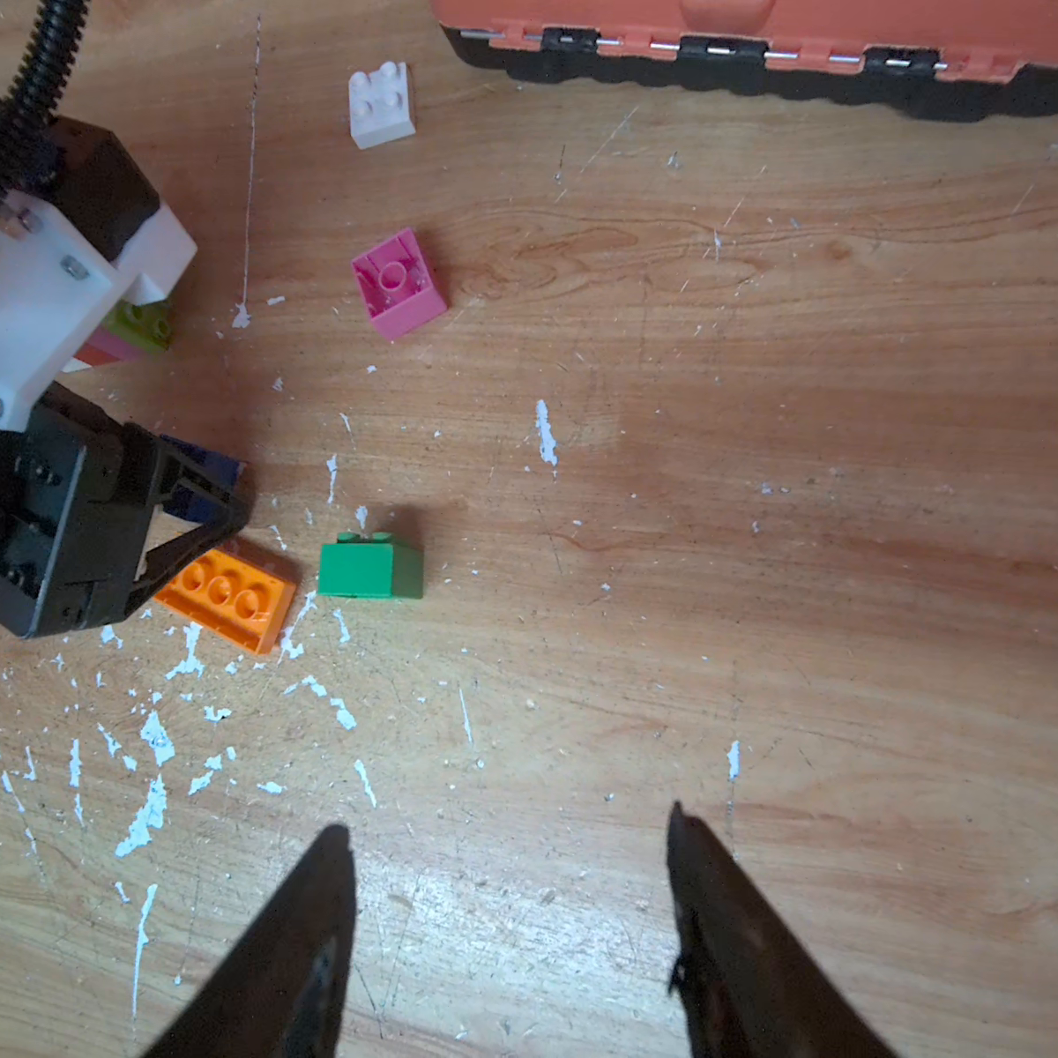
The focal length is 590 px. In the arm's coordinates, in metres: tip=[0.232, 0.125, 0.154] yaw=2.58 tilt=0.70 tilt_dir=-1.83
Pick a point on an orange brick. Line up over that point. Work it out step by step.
Orange brick: at (221, 592)
Spot straight below the gripper: (605, 731)
Offset right in the image ≈ -0.175 m
Offset up in the image ≈ 0.052 m
Image right, in the arm's axes = (cos(yaw), sin(yaw)) = (cos(2.58), sin(2.58)) = (-0.846, 0.533)
Image up, in the arm's axes = (-sin(yaw), cos(yaw)) = (-0.533, -0.846)
Move = offset right * image right + offset up * image up = -0.175 * (-0.846, 0.533) + 0.052 * (-0.533, -0.846) = (0.120, -0.137) m
Target = tip + move = (0.232, 0.125) + (0.120, -0.137) = (0.352, -0.012) m
Length of the move = sqrt(0.120^2 + (-0.137)^2) = 0.182 m
Lined up before the move (within 0.02 m)? 0.182 >= 0.02, so no
